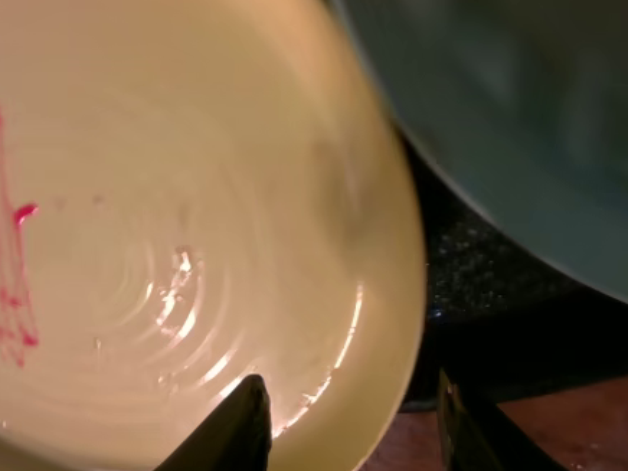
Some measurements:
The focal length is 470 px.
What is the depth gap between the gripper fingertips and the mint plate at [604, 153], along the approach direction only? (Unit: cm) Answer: Estimated 3.0 cm.
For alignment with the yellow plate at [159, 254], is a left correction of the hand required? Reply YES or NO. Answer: YES.
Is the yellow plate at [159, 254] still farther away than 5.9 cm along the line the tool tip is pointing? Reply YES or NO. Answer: NO.
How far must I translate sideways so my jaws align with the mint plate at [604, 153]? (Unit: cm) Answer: Maybe 5.8 cm right.
